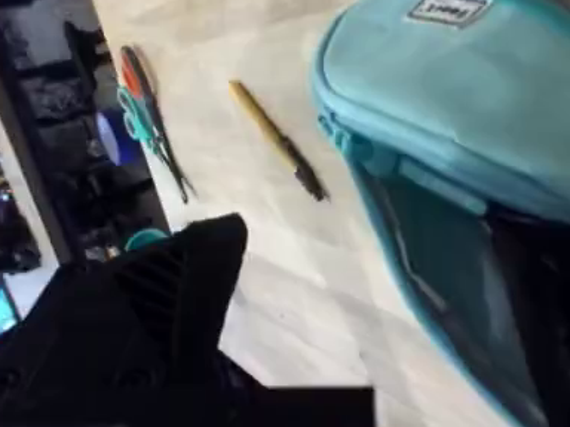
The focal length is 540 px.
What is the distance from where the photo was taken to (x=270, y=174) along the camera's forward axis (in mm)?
508

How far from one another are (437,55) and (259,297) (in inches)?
19.62

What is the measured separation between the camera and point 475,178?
15.9 cm

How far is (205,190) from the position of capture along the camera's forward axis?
67.6 centimetres

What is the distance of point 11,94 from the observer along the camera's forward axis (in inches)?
77.29

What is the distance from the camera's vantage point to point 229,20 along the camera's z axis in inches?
18.23

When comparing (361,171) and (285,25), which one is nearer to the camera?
(361,171)

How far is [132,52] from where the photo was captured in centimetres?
70.1

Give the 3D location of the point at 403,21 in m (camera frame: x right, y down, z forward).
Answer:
(0.049, -0.081, 0.219)

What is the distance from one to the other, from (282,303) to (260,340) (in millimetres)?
132

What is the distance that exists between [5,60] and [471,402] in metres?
2.015

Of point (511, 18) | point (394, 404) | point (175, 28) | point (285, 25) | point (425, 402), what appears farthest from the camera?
point (175, 28)

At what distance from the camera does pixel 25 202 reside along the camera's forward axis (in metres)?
2.191

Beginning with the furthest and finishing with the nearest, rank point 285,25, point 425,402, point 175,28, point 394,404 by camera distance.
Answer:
point 175,28
point 394,404
point 425,402
point 285,25

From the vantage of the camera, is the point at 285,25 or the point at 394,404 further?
the point at 394,404

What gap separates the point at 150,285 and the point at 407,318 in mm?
286

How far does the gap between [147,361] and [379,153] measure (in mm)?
119

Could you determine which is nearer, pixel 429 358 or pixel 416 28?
pixel 416 28

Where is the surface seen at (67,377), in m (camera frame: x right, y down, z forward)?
(-0.044, 0.034, 0.121)

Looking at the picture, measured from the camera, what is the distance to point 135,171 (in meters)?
4.418

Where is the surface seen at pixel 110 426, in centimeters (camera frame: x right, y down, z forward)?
(-3.1, 3.8, 10.5)

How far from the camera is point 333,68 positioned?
224mm

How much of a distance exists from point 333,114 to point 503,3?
0.262 ft
